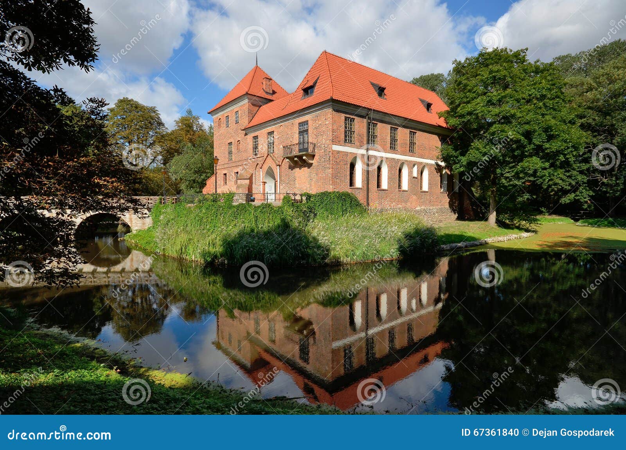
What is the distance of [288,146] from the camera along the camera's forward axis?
24.5m

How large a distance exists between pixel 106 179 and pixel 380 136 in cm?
2303

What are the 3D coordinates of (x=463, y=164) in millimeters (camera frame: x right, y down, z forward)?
(11910, -4786, 26297)

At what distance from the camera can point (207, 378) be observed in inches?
229

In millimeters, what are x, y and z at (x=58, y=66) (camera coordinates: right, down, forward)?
(-3586, -2235, 4680)

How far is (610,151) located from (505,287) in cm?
2937

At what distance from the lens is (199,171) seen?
125ft

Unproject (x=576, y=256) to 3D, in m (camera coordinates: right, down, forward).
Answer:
(13.64, 1.65, 17.22)

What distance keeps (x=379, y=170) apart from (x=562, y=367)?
69.8ft

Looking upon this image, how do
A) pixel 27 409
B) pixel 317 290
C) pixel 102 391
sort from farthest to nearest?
pixel 317 290 > pixel 102 391 > pixel 27 409

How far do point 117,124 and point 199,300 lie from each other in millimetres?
36990

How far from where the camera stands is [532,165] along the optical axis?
22.9 metres

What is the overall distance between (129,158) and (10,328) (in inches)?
213

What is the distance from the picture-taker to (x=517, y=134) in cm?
2306

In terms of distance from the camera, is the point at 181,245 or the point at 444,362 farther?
the point at 181,245

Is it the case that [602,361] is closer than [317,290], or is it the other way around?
[602,361]

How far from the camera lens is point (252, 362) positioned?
256 inches

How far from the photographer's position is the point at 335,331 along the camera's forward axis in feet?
26.8

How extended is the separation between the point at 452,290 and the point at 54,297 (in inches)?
516

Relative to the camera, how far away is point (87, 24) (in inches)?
188

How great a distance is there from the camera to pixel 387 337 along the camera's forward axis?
7754 mm

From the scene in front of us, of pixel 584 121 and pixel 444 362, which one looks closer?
pixel 444 362

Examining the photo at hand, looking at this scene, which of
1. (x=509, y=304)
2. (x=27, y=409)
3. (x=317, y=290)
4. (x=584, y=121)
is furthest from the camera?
(x=584, y=121)
